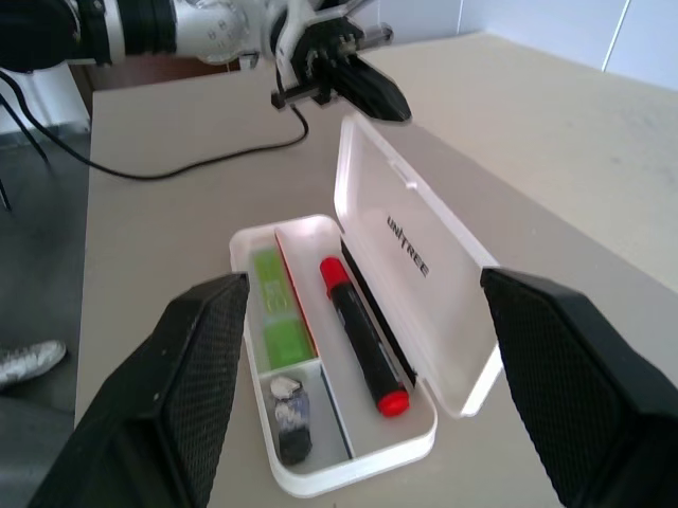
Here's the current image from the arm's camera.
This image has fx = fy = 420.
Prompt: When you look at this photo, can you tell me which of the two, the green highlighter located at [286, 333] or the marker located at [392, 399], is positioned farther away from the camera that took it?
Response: the green highlighter

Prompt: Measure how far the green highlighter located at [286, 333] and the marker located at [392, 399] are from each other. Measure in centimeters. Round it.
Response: 7cm

